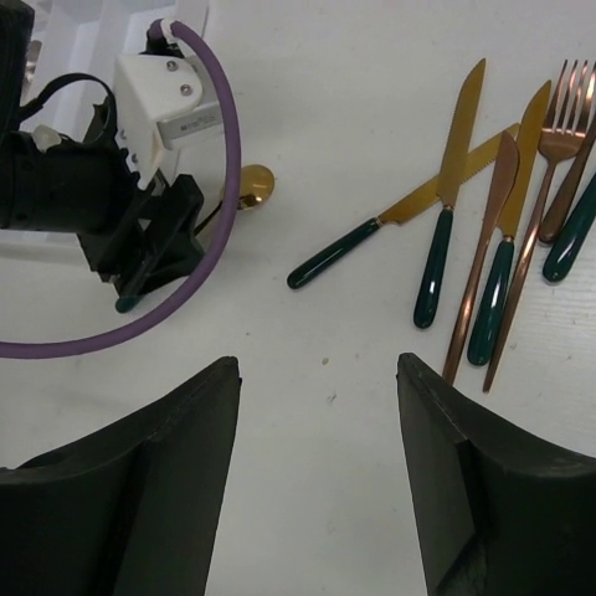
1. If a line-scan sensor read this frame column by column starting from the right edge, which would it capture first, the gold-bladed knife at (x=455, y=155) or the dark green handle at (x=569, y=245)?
The dark green handle
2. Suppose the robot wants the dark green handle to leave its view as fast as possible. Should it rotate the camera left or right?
Left
